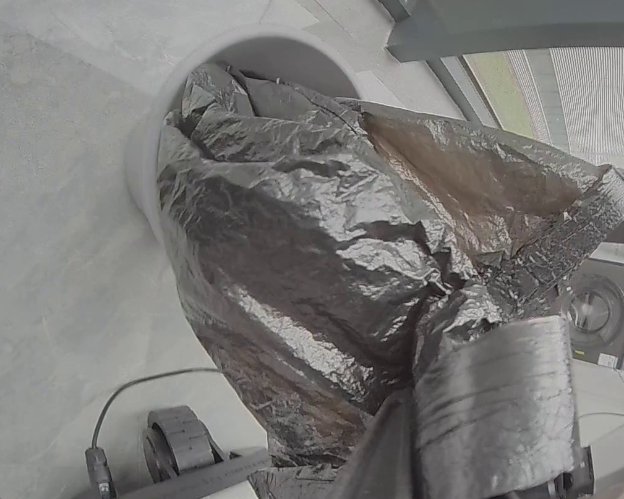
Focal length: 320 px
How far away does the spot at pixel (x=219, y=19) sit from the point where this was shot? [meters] Roughly 0.405 m.
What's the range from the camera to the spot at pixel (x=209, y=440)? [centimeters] Roughly 41.8 cm.
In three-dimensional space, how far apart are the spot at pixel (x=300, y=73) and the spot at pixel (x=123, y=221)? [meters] Roughly 0.294 m.
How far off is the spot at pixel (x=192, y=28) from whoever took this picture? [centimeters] Roughly 38.8 cm.
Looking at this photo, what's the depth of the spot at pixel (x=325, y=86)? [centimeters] Roughly 27.7 cm.
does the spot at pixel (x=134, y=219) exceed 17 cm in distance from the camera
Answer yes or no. Yes.
